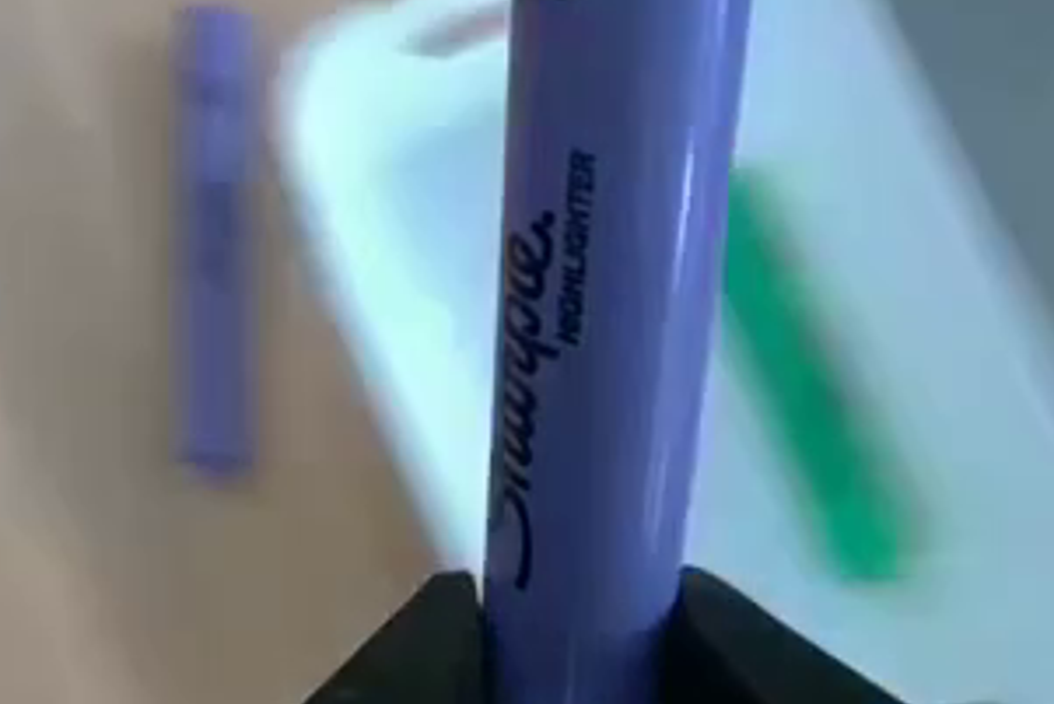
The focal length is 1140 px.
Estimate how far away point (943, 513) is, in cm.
30.5
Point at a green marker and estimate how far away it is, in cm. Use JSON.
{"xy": [803, 383], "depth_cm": 30.7}
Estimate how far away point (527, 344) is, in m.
0.086
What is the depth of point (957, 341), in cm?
27.9
